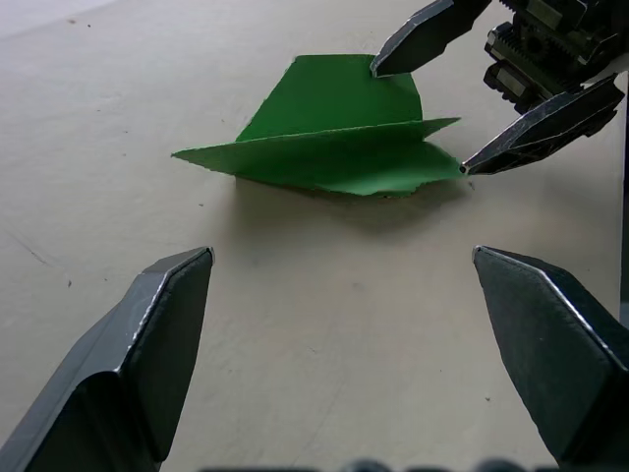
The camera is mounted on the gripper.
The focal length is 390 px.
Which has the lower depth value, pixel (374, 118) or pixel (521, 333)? pixel (521, 333)
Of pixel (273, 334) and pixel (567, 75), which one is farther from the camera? pixel (567, 75)
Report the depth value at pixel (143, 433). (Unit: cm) approx. 6.4 centimetres
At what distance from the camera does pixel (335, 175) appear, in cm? approx. 19.4 centimetres
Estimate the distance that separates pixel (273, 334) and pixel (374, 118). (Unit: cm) approx. 12.5 centimetres
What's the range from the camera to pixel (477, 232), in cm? approx. 19.9 centimetres
